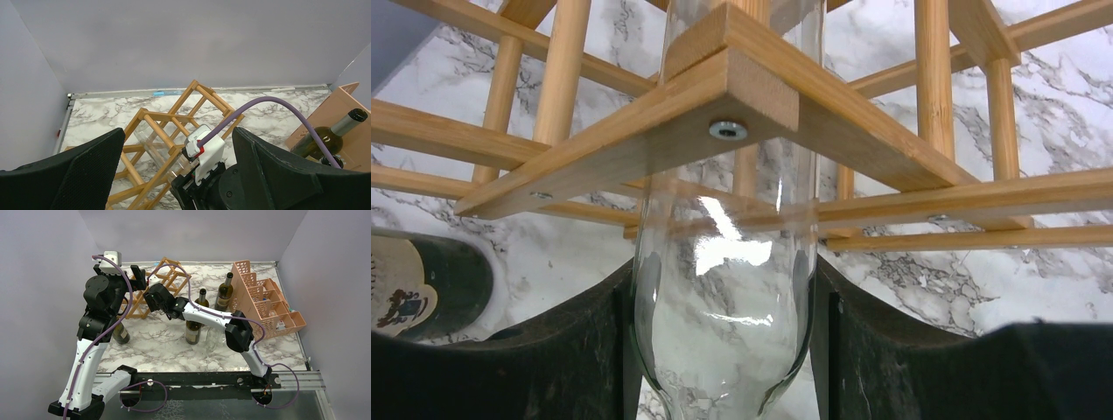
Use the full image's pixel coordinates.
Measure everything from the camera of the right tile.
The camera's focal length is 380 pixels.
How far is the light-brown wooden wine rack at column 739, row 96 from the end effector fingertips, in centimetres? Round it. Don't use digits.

Nine centimetres

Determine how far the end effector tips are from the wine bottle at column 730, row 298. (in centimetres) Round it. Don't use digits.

Five centimetres

